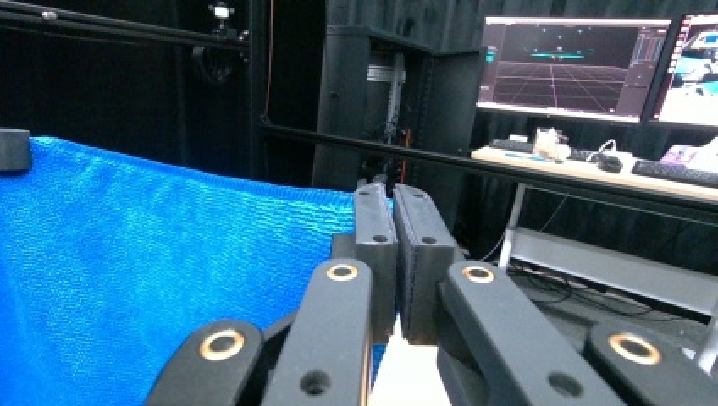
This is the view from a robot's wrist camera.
- pixel 595,192 camera depth: 36.7 inches.
- closer: pixel 246,107 or pixel 446,337: Pixel 446,337.
- far object pixel 700,203 vs pixel 246,65: Pixel 246,65.
- pixel 246,107 → pixel 595,192 length: 49.7 inches.
- Euclidean pixel 66,34–pixel 700,203: 62.6 inches.
